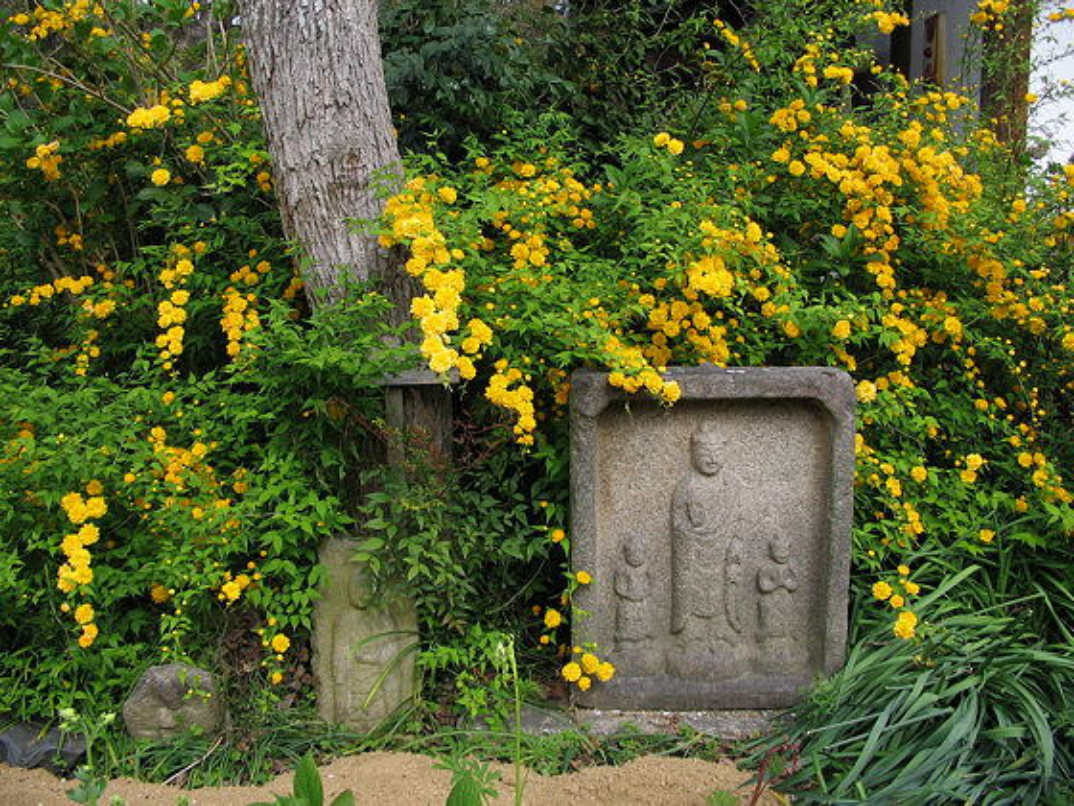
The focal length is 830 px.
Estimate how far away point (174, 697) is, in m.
2.418
